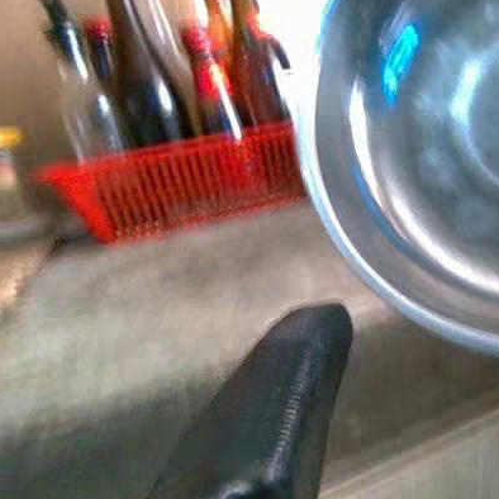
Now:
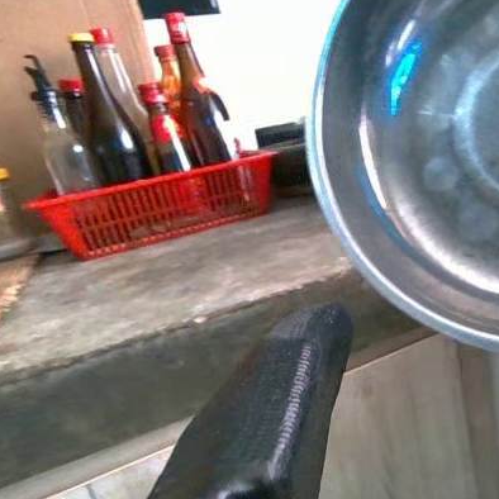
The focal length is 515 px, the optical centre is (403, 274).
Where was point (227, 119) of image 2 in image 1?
[288, 72]
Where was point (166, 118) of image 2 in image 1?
[214, 70]
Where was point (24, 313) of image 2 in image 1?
[22, 321]
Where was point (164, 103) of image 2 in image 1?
[211, 51]
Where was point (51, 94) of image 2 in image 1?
[71, 33]
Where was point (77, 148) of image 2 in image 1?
[103, 104]
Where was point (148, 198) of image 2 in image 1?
[190, 168]
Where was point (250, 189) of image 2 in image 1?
hidden
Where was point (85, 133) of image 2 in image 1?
[113, 85]
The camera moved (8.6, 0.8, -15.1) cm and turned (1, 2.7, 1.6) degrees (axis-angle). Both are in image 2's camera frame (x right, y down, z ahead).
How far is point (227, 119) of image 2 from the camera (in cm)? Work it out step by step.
In image 1: (288, 72)
Lens distortion: small
Corrected for the turn = (288, 72) rotated by (-1, -2.7, -1.6) degrees = (258, 84)
Parallax in y = 84 - 119 = -35 px
Pixels from centre = 84 - 274 = -190 px
Depth = (focal length * move down - pixels from centre * move ahead) / parallax = (515 * 0.8 - (-190) * (-15.1)) / (-35) = (412 - 2869) / (-35) = -2457 / (-35) = 70.2 cm
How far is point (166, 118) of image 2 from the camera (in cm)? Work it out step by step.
In image 1: (214, 70)
Lens distortion: small
Corrected for the turn = (214, 70) rotated by (-1, -2.7, -1.6) degrees = (182, 82)
Parallax in y = 82 - 118 = -36 px
Pixels from centre = 82 - 274 = -192 px
Depth = (focal length * move down - pixels from centre * move ahead) / parallax = (515 * 0.8 - (-192) * (-15.1)) / (-36) = (412 - 2899.2) / (-36) = -2487.2 / (-36) = 69.1 cm
